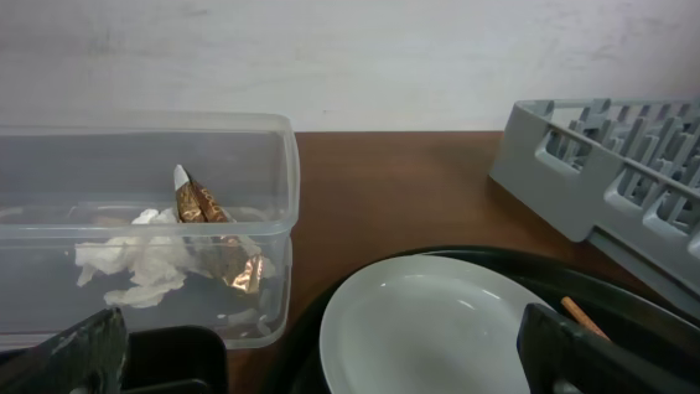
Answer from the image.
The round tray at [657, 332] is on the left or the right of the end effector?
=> right
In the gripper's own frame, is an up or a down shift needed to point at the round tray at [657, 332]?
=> down
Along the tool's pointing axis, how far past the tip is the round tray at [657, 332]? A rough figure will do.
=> 6 inches
